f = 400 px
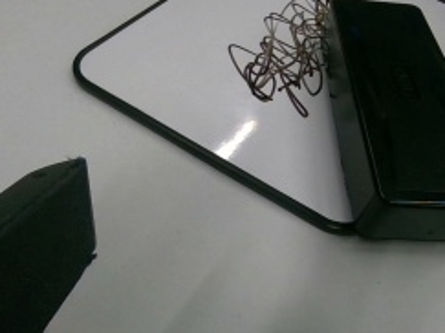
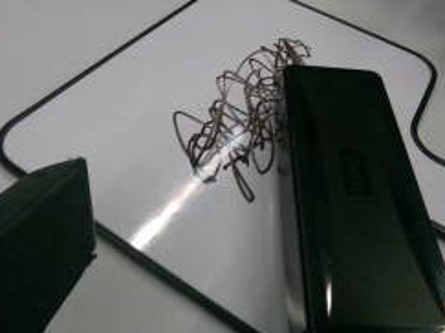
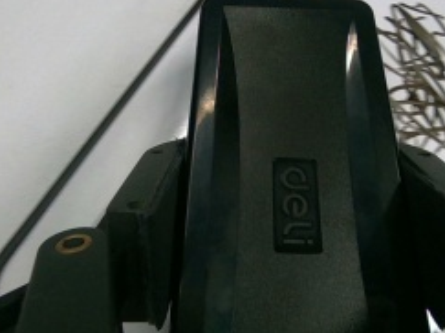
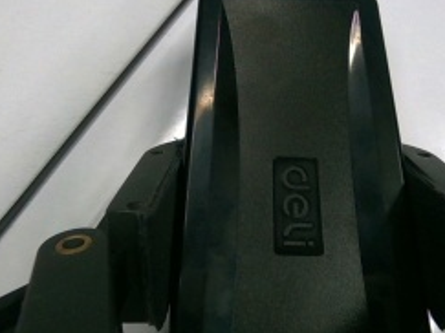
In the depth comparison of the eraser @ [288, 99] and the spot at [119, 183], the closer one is the eraser @ [288, 99].
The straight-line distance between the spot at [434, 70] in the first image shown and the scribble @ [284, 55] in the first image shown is 78 mm.
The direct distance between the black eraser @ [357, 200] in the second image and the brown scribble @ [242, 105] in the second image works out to 89 mm.
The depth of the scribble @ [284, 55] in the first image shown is 214 mm.
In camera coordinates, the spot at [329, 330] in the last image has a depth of 67 mm.
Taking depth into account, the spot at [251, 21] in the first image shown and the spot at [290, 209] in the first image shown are 127 mm apart.
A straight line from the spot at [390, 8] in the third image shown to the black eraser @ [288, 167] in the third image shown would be 108 mm long.
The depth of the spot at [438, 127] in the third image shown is 127 mm.
